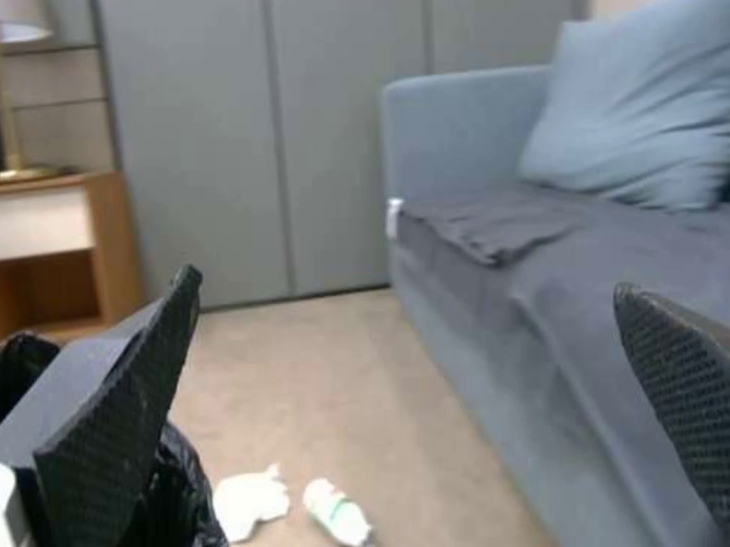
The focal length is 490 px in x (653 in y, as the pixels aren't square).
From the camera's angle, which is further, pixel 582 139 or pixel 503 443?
pixel 582 139

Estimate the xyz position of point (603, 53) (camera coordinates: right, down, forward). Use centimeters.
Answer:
(57.5, -39.8, 118.2)

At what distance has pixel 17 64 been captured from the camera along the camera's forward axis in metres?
1.606

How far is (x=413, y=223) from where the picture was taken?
3.831 feet

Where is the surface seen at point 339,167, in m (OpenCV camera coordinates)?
(-0.094, -0.289, 1.823)

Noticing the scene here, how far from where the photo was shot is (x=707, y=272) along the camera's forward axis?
0.640 m

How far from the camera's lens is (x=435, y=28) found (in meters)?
1.786

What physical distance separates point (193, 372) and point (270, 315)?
1.341ft

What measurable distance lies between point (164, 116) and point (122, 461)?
5.898 feet

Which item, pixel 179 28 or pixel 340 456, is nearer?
pixel 340 456

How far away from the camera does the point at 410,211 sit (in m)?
1.197

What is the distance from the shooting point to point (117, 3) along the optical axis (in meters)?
1.627

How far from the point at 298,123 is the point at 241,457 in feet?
3.457

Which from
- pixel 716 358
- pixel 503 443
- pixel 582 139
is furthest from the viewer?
pixel 582 139

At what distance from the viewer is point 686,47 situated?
3.250 ft

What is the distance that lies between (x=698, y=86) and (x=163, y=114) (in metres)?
1.552

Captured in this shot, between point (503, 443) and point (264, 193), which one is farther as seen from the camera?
point (264, 193)

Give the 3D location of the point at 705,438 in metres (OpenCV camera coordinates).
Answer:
(0.065, 0.024, 0.090)

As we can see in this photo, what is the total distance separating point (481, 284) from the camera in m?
0.809

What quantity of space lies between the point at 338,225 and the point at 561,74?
0.866 meters

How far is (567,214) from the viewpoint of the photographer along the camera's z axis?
100.0cm

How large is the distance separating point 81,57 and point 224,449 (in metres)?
1.206

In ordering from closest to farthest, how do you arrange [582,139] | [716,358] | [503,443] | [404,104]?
[716,358]
[503,443]
[582,139]
[404,104]
